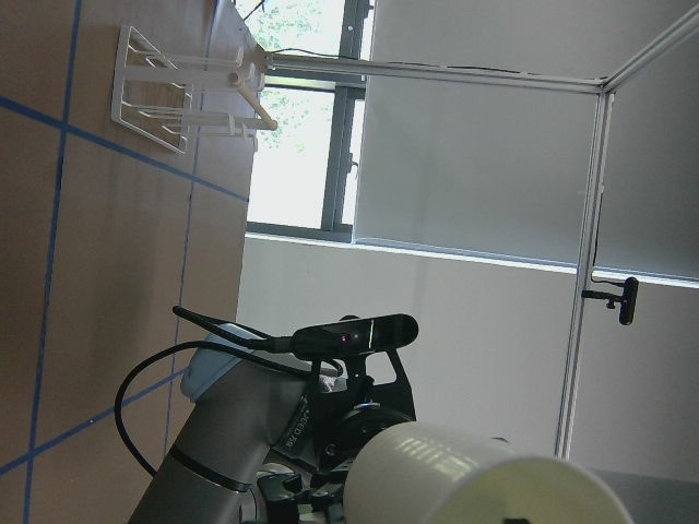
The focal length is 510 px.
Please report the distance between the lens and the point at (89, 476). 74.1 centimetres.
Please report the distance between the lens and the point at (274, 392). 41.3 centimetres.
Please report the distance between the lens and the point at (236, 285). 137.3 centimetres.
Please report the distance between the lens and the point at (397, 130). 254.6 centimetres.
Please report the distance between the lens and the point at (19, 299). 55.9 centimetres.
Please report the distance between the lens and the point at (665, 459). 244.5 centimetres.
